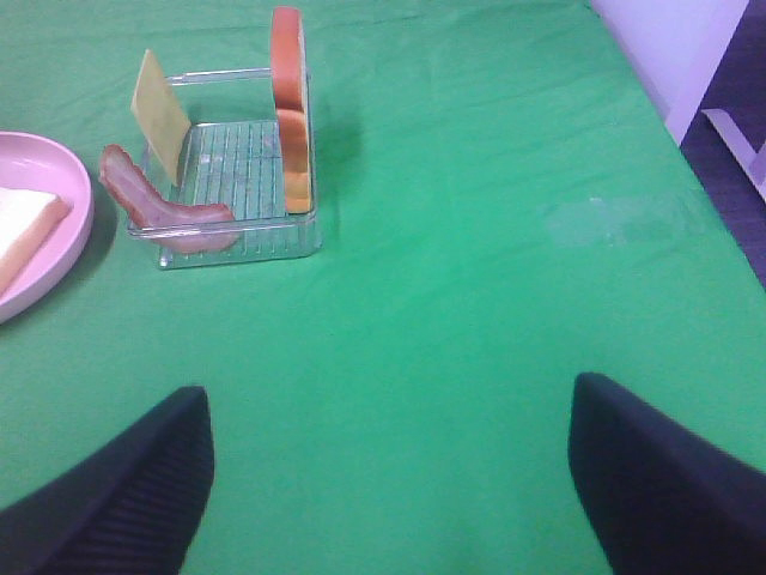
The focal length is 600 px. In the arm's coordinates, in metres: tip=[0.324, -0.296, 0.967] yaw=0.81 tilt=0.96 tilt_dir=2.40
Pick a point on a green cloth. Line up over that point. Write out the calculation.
Green cloth: at (479, 238)
Going straight down, the gripper lands: below the image
Error right in the image ≈ 0.079 m
Error up in the image ≈ 0.238 m
Image right, in the arm's axes = (cos(yaw), sin(yaw)) = (cos(0.81), sin(0.81)) = (0.689, 0.724)
Image up, in the arm's axes = (-sin(yaw), cos(yaw)) = (-0.724, 0.689)
Move = error right * image right + error up * image up = 0.079 * (0.689, 0.724) + 0.238 * (-0.724, 0.689) = (-0.118, 0.221) m
Goal = tip + move = (0.324, -0.296) + (-0.118, 0.221) = (0.206, -0.075) m
Length of the move = sqrt((-0.118)^2 + 0.221^2) = 0.251 m
Lined up to begin with (within 0.02 m)? 0.251 >= 0.02, so no
